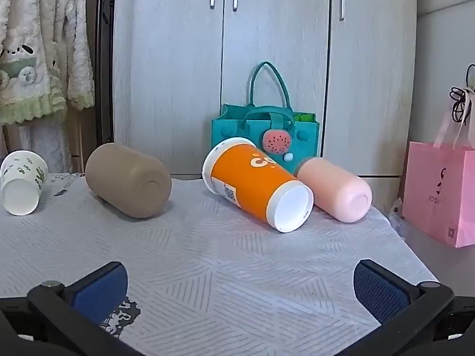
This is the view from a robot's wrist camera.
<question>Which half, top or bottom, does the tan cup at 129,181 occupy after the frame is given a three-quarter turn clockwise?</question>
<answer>Bottom.</answer>
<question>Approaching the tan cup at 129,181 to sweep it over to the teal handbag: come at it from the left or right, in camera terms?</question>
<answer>Left.</answer>
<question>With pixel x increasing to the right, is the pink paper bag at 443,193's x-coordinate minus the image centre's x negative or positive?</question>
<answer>Positive.</answer>
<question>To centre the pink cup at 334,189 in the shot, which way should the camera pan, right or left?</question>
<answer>Right.</answer>
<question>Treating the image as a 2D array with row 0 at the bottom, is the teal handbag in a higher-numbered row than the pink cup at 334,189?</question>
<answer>Yes.</answer>
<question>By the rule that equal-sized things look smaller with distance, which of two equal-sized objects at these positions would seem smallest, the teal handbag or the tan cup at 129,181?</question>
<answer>The teal handbag.</answer>
